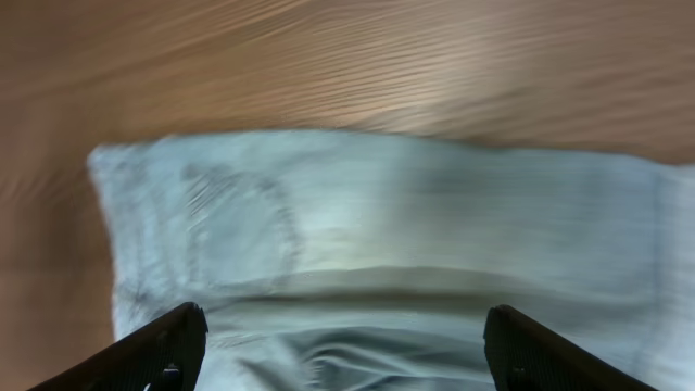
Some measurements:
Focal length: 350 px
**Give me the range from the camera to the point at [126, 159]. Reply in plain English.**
Looks like 0.382 metres.

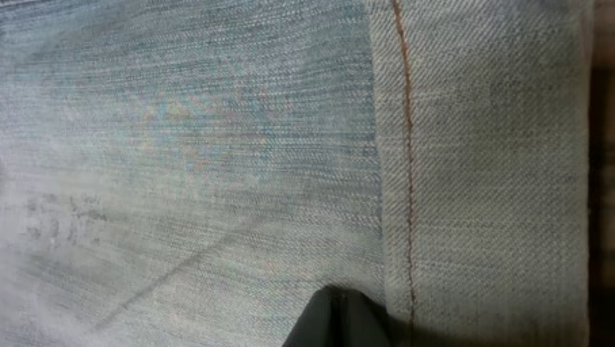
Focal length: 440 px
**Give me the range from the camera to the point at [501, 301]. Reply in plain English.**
Looks like 0.078 metres.

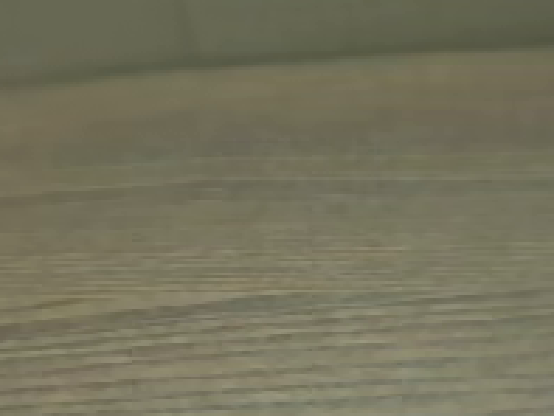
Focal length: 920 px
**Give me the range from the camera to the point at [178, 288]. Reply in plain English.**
Looks like 0.398 metres.

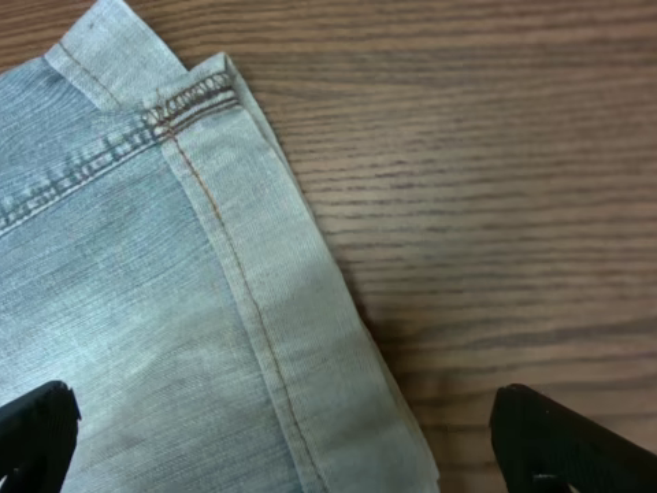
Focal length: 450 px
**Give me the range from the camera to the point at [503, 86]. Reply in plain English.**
Looks like 0.157 metres.

